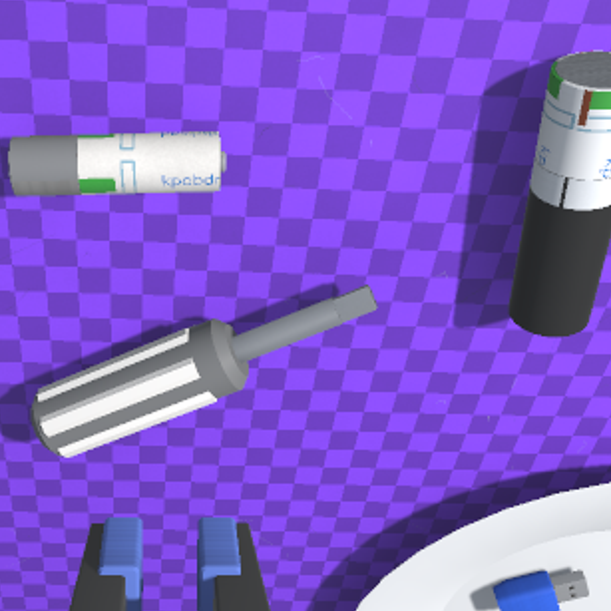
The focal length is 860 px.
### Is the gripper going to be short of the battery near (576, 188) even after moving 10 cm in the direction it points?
No

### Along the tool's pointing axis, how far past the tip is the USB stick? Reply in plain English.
12.3 cm along the approach axis.

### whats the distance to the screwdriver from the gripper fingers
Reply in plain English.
My estimate: 7.9 cm.

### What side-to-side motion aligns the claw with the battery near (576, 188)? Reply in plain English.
Something like 9.5 cm right.

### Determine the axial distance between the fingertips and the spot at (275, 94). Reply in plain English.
About 7.6 cm along the axis.

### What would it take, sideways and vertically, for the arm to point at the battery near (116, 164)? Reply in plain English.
Approximately 1.2 cm left and 6.2 cm up.

